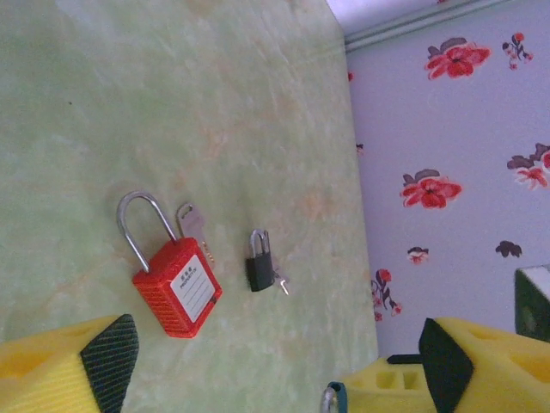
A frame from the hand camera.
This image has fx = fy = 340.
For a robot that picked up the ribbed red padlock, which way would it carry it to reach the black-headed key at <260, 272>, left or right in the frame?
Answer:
right
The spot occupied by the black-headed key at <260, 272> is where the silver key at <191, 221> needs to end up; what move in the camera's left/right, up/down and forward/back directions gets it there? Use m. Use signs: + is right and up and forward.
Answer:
[+0.045, -0.045, +0.055]
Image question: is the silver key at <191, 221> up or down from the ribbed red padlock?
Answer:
up
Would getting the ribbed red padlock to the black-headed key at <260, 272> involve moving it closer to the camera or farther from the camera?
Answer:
farther
